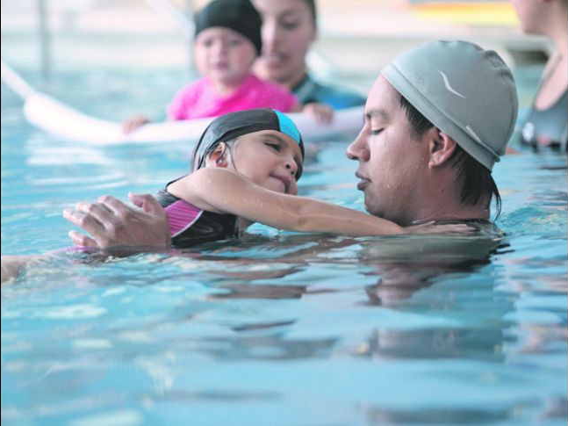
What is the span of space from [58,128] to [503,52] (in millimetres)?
6129

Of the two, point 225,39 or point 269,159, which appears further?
point 225,39

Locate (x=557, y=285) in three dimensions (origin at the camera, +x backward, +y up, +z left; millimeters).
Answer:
(-2478, -190, -715)

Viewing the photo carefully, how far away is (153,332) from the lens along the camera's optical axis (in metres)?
2.11

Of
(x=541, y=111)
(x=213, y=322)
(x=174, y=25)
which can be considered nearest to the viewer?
(x=213, y=322)

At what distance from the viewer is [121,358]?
6.43 ft

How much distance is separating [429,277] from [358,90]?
21.8 ft

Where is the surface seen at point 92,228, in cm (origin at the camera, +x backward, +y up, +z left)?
(-276, -5, 56)

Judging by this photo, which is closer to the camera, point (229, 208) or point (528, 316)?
point (528, 316)

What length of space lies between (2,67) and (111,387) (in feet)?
20.1

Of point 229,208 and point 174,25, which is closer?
point 229,208

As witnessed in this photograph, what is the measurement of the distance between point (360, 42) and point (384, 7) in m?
3.44

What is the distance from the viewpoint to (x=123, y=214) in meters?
2.78

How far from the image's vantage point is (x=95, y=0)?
13.8 metres

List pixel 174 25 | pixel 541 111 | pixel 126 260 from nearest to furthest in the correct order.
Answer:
1. pixel 126 260
2. pixel 541 111
3. pixel 174 25

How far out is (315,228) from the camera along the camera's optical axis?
2828mm

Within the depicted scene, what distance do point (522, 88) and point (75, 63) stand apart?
5643 mm

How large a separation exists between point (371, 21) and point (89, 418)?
11.6m

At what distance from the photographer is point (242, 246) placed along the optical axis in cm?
290

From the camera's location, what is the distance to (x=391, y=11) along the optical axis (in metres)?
14.0

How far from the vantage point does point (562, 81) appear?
531 cm

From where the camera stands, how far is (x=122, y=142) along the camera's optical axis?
18.8 ft

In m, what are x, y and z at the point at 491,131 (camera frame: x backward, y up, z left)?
(-2.90, 0.25, -0.63)
